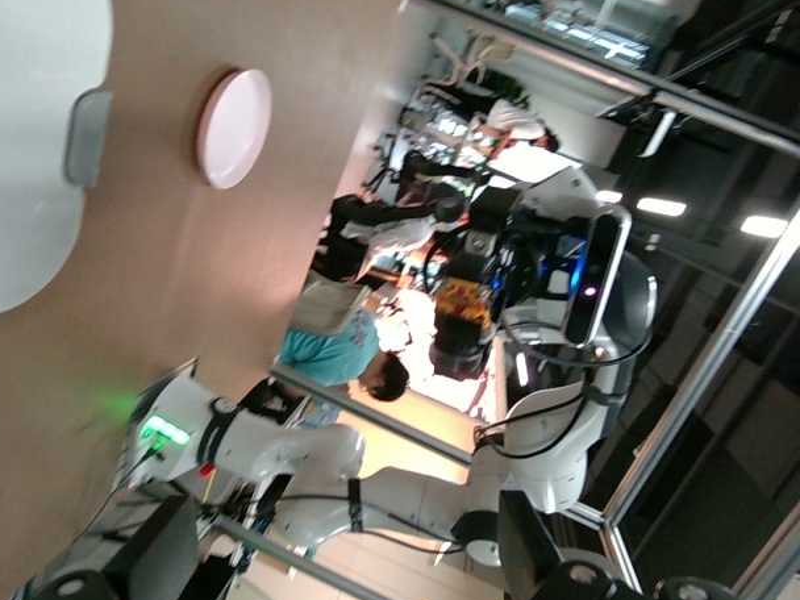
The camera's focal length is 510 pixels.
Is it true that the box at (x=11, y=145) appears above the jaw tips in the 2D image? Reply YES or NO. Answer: YES.
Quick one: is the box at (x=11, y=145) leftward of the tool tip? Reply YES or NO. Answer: YES.
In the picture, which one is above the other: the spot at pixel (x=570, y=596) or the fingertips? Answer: In the picture, the fingertips are above the spot at pixel (x=570, y=596).
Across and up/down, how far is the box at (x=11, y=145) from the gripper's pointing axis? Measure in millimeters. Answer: The gripper should go 196 mm to the left and 142 mm up.
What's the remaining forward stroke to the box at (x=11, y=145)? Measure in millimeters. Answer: Still 129 mm.
